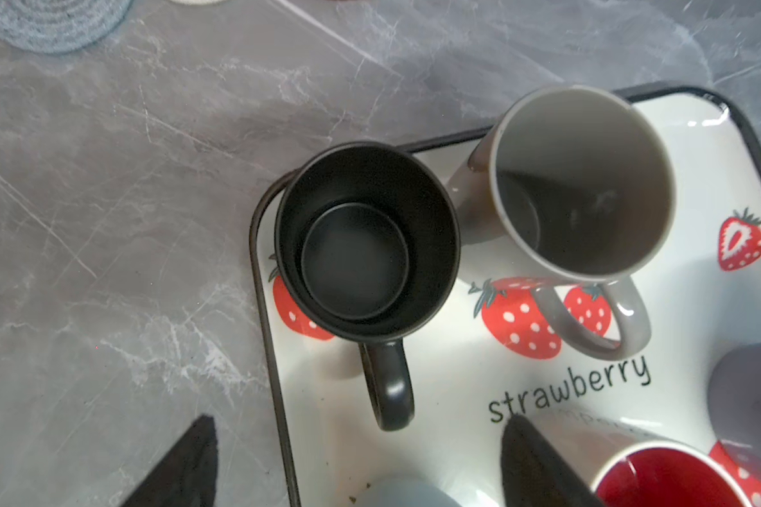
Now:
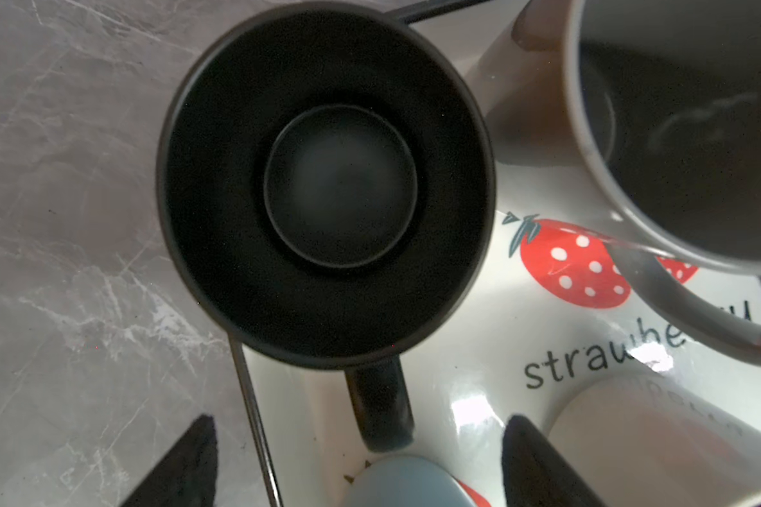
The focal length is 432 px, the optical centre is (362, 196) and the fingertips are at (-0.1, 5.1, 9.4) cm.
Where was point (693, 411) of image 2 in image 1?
[617, 427]
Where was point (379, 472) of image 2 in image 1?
[378, 491]
